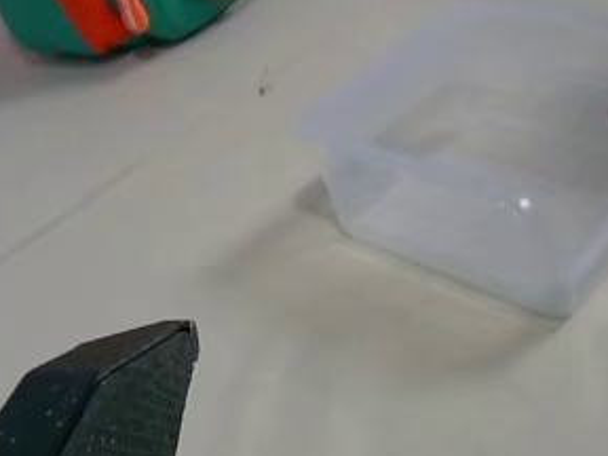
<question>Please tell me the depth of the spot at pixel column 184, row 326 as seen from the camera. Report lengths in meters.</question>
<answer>About 0.103 meters.</answer>
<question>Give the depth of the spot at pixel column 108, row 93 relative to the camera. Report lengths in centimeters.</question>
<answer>About 44.1 centimeters.</answer>
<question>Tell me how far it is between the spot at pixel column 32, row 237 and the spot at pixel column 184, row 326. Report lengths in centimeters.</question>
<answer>About 27.3 centimeters.</answer>
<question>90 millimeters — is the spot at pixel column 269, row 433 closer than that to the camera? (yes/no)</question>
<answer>No.</answer>
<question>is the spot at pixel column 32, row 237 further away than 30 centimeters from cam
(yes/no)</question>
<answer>Yes.</answer>
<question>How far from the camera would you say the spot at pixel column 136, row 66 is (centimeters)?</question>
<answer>About 45.8 centimeters.</answer>
